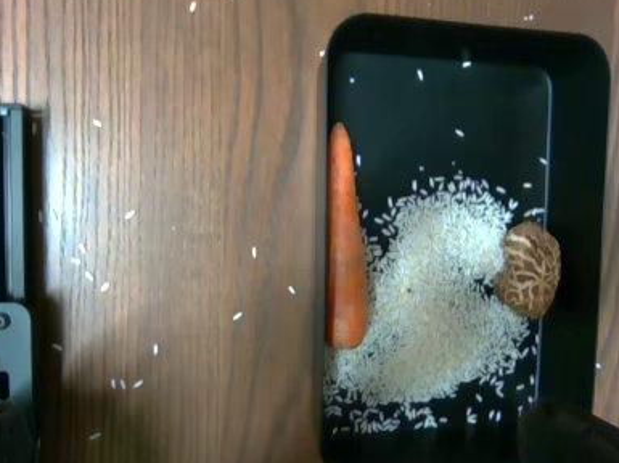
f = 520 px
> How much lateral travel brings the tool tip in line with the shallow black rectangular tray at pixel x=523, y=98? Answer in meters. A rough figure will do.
For the shallow black rectangular tray at pixel x=523, y=98: 0.17 meters right.
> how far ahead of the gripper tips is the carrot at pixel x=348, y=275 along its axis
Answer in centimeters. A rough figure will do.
20 centimeters or so.
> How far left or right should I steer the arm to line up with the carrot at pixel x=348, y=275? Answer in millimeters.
It's 43 millimeters right.
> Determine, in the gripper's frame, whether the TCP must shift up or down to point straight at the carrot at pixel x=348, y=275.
In the end effector's frame, the vertical direction toward the carrot at pixel x=348, y=275 is down.
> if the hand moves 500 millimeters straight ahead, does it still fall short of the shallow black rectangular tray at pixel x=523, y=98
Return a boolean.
false
